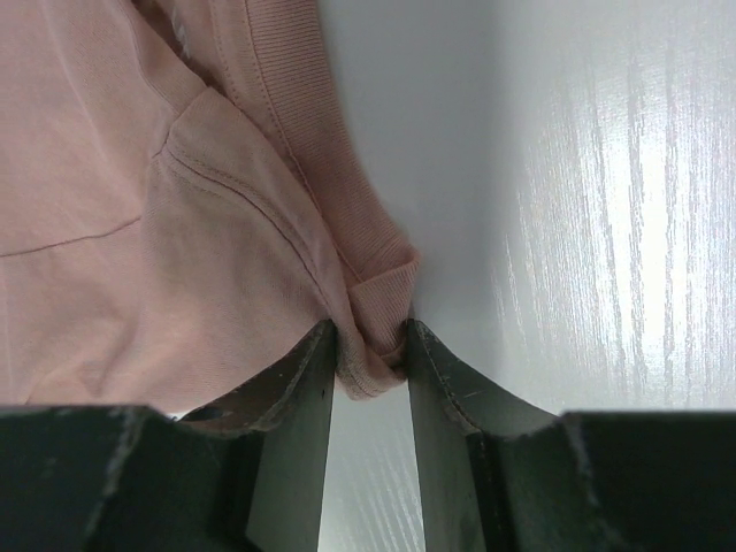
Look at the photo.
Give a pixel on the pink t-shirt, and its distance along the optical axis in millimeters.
<375, 311>, 148 millimetres
